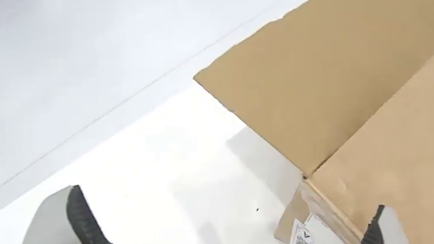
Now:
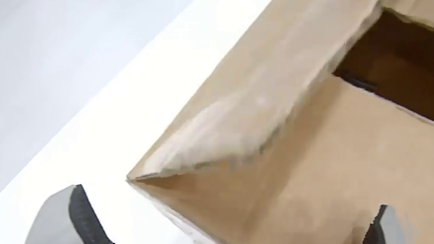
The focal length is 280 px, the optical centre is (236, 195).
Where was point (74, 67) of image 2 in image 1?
[148, 34]
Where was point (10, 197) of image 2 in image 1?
[103, 153]
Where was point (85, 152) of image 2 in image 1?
[182, 131]
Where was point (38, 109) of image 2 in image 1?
[105, 65]
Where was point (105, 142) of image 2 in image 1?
[203, 127]
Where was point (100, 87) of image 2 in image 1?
[168, 60]
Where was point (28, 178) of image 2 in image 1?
[123, 141]
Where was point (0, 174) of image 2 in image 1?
[55, 117]
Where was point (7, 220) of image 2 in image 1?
[97, 175]
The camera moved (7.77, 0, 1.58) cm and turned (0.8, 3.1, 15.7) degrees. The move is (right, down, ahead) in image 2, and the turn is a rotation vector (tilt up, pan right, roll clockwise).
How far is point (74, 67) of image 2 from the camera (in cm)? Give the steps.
In image 1: (148, 34)
Lens distortion: too large to triangulate
Estimated depth ≈ 123.5 cm
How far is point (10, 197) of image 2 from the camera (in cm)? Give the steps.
In image 1: (103, 153)
Lens distortion: too large to triangulate
Estimated depth ≈ 32.1 cm
